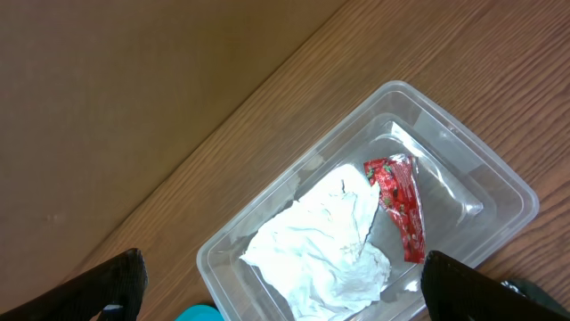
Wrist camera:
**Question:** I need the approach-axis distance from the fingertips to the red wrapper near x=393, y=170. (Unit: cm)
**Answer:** 25.9

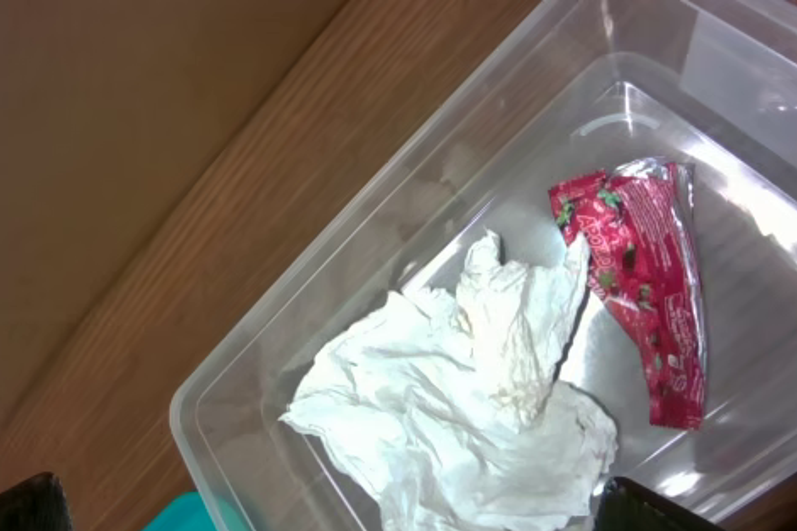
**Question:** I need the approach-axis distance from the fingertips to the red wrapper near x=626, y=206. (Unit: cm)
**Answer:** 20.4

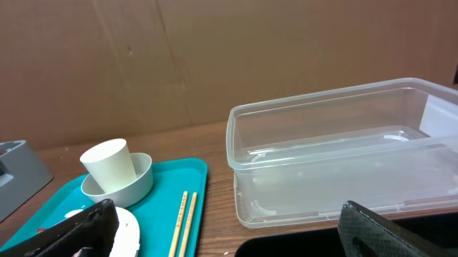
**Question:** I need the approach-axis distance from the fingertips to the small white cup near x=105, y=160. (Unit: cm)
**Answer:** 24.1

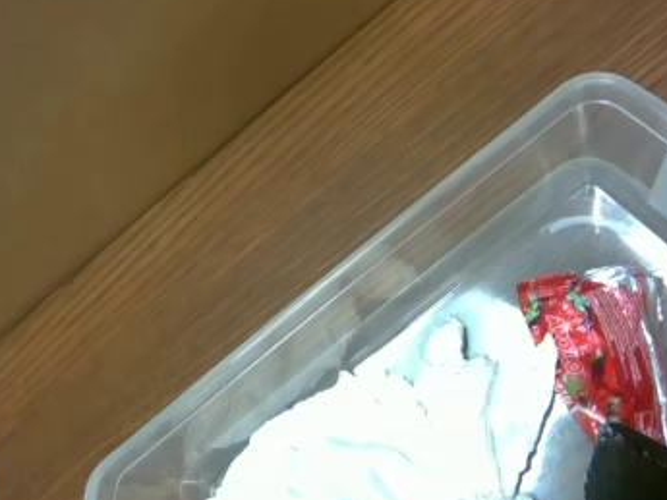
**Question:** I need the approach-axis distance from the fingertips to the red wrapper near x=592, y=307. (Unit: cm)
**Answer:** 19.4

